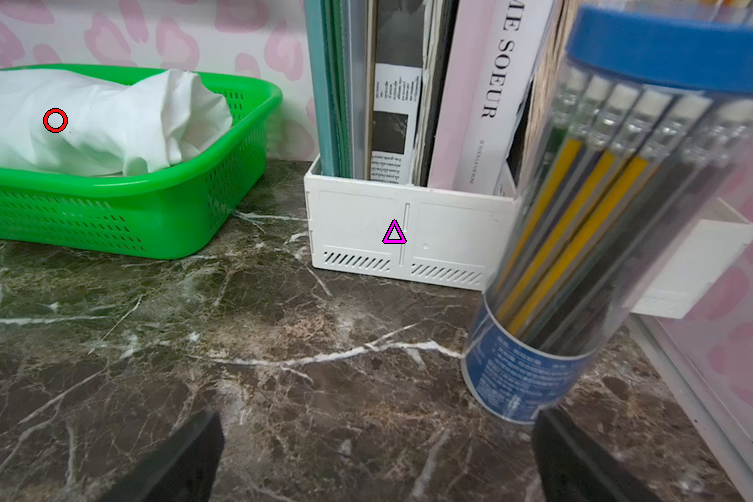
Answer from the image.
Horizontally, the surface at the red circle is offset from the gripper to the left.
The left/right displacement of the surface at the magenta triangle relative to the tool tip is 15 mm right.
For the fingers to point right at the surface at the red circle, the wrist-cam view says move up.
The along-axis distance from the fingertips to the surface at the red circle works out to 179 mm.
